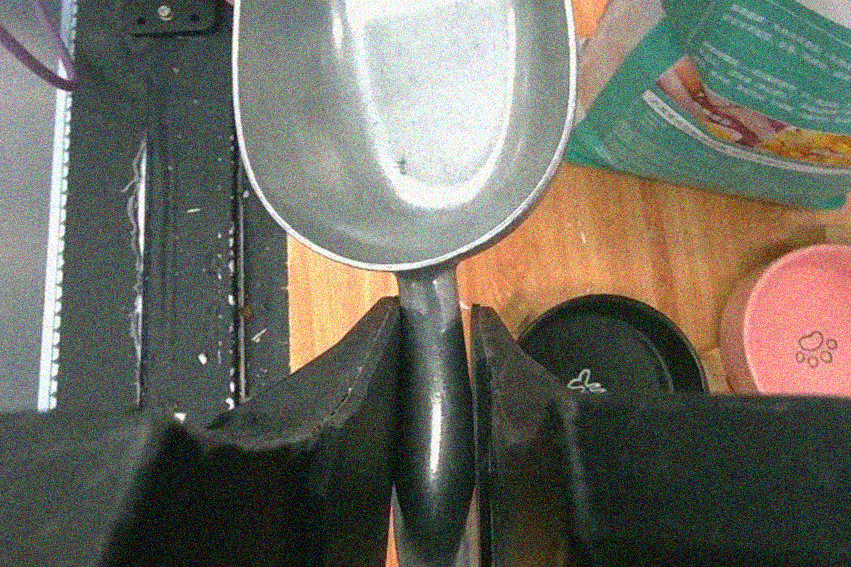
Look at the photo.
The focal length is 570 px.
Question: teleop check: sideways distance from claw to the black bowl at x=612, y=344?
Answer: 4.1 inches right

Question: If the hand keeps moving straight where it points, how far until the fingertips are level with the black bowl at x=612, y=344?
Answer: ~4.2 inches

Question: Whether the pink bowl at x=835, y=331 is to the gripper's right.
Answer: yes

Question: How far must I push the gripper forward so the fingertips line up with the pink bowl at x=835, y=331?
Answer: ~4.6 inches

